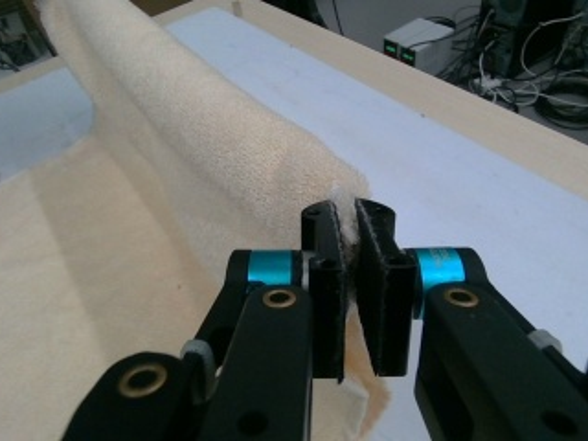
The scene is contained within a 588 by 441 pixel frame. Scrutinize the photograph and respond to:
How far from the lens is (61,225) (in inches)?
12.59

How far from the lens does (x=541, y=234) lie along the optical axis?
0.818ft

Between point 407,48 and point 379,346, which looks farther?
point 407,48

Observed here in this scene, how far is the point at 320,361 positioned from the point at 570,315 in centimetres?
19.8

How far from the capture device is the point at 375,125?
0.344 meters

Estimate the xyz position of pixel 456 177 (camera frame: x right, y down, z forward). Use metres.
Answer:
(0.120, -0.032, 0.291)

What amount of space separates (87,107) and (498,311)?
1.537 ft

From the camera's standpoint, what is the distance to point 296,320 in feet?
0.213

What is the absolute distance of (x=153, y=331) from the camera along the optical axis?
9.64 inches

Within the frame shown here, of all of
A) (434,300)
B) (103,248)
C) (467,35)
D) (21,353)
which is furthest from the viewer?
(467,35)

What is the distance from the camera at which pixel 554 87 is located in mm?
1364

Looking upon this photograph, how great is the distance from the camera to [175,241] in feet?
0.952

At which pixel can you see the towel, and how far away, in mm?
(217, 138), 177 mm

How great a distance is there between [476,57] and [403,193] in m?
1.461

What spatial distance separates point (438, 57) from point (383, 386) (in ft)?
4.851

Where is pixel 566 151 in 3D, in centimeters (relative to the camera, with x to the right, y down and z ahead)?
(22.1, -5.6, 31.6)

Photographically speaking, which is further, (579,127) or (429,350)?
(579,127)

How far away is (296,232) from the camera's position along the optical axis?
0.508 feet
